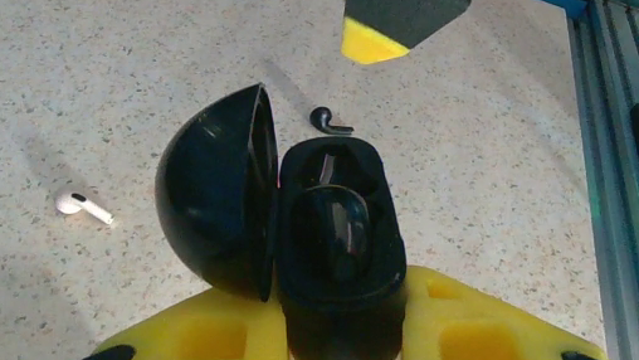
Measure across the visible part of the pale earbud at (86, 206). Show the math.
Real size ~ 2.9 cm
Edge pixels: (55, 199), (110, 212)
Size in pixels = sqrt((110 - 55)**2 + (212 - 199)**2) = 57 px
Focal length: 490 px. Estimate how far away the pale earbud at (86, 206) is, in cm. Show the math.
Distance = focal length * real size / size in pixels = 490 * 2.9 / 57 = 24.9 cm
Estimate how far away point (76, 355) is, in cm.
21.8
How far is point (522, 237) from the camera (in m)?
0.319
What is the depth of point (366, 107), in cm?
37.4
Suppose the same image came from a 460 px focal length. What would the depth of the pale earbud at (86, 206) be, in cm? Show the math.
Distance = focal length * real size / size in pixels = 460 * 2.9 / 57 = 23.4 cm
